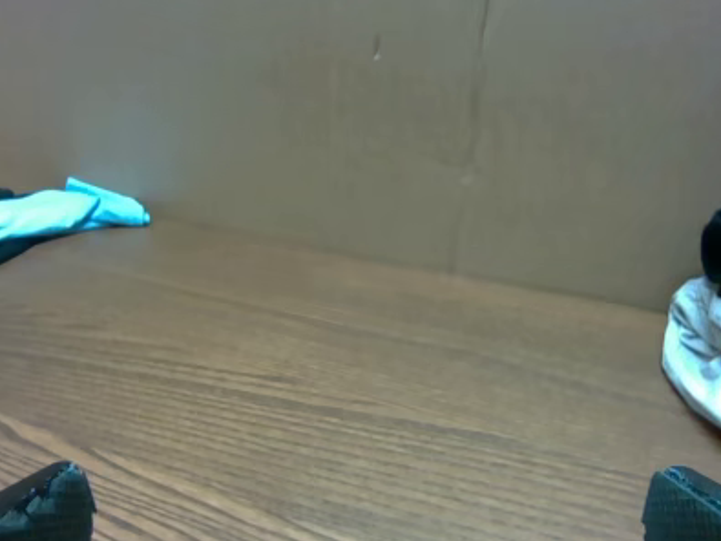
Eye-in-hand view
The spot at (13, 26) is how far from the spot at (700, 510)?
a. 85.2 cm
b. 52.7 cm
a

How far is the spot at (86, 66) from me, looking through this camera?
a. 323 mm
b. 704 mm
b

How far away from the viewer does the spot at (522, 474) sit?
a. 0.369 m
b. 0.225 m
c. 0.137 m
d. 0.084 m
a

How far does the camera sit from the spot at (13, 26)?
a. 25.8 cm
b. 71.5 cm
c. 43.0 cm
b

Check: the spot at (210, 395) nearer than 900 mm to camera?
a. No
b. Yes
b

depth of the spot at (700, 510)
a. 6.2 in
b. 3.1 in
b

